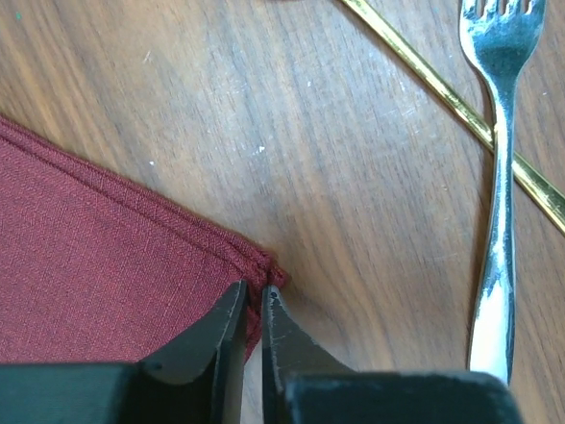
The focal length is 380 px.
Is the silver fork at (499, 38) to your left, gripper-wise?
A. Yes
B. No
B

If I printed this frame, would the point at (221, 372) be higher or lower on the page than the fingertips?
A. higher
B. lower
B

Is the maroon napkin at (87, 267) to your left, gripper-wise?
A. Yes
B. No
A

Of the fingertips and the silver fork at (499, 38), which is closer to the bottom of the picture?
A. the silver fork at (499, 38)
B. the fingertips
B

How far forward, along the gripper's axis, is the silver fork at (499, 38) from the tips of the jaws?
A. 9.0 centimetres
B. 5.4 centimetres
B

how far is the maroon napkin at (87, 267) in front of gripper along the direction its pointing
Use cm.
1.9 centimetres

